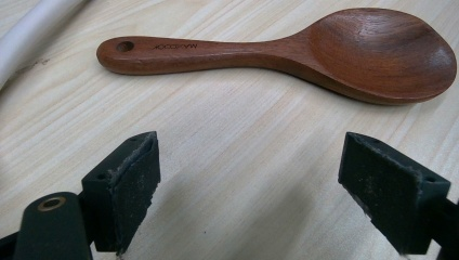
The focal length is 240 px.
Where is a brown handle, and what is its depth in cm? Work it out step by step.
Pixel: (132, 55)
Edge pixels: (97, 55), (269, 55)
Apparent span = 269 - 97 = 172 px
Actual span ~ 10.1 cm
Distance = focal length * actual span / apparent span = 240 * 10.1 / 172 = 14.1 cm
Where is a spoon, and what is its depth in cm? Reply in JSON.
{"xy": [368, 52], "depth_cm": 15.7}
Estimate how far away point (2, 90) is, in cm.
13.6
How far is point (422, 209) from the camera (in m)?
0.06
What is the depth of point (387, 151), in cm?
7.6
